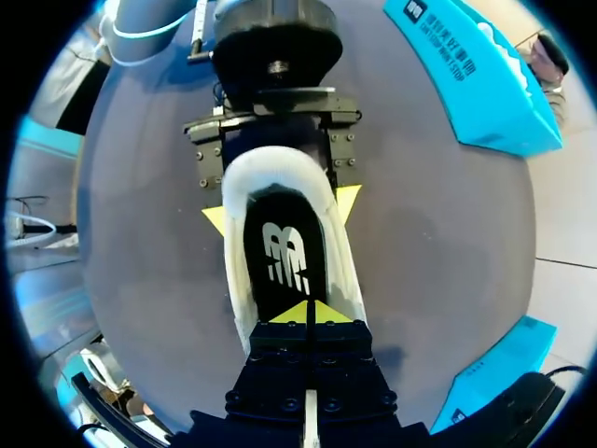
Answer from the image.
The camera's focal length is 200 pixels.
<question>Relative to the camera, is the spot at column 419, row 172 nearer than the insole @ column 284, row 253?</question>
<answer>no</answer>
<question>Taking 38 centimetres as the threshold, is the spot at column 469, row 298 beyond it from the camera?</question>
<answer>no</answer>
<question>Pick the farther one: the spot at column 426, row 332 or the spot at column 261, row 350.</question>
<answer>spot at column 426, row 332</answer>
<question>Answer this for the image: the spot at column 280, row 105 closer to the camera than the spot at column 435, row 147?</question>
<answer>yes</answer>
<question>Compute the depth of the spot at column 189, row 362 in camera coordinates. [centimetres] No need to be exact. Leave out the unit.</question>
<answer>18</answer>
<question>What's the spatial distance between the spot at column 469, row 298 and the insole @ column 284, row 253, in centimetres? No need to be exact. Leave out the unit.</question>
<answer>28</answer>
